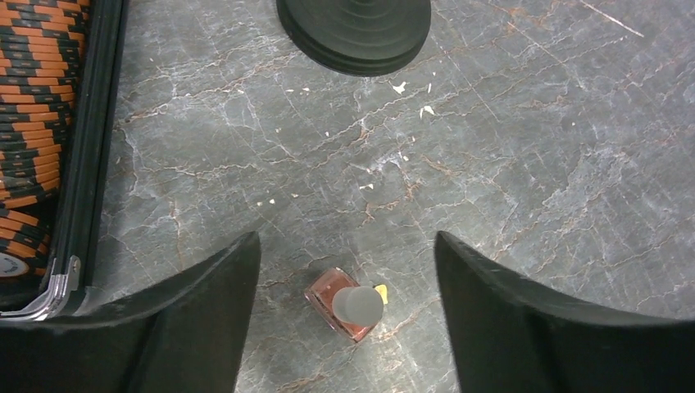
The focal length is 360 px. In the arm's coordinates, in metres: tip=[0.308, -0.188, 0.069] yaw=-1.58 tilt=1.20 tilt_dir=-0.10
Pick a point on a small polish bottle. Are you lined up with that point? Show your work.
Small polish bottle: pixel (353, 306)
Spot straight below the gripper: (327, 260)
Gap right in the image ≈ 0.002 m
Gap up in the image ≈ -0.026 m
Image right, in the arm's axes = (cos(yaw), sin(yaw)) = (cos(-1.58), sin(-1.58)) = (-0.009, -1.000)
Image up, in the arm's axes = (-sin(yaw), cos(yaw)) = (1.000, -0.009)
Move = gap right × image right + gap up × image up = 0.002 × (-0.009, -1.000) + (-0.026) × (1.000, -0.009) = (-0.026, -0.002) m
Target = tip + move = (0.308, -0.188) + (-0.026, -0.002) = (0.282, -0.190) m
Length of the move = √((-0.026)² + (-0.002)²) = 0.026 m
Lined up (within 0.02 m)? 0.026 ≥ 0.02, so no
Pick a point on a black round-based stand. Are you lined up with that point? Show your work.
Black round-based stand: pixel (361, 36)
Spot straight below the gripper: (327, 260)
Gap right in the image ≈ 0.017 m
Gap up in the image ≈ 0.143 m
Image right, in the arm's axes = (cos(yaw), sin(yaw)) = (cos(-1.58), sin(-1.58)) = (-0.009, -1.000)
Image up, in the arm's axes = (-sin(yaw), cos(yaw)) = (1.000, -0.009)
Move = gap right × image right + gap up × image up = 0.017 × (-0.009, -1.000) + 0.143 × (1.000, -0.009) = (0.143, -0.018) m
Target = tip + move = (0.308, -0.188) + (0.143, -0.018) = (0.451, -0.206) m
Length of the move = √(0.143² + (-0.018)²) = 0.144 m
Lined up (within 0.02 m)? 0.144 ≥ 0.02, so no
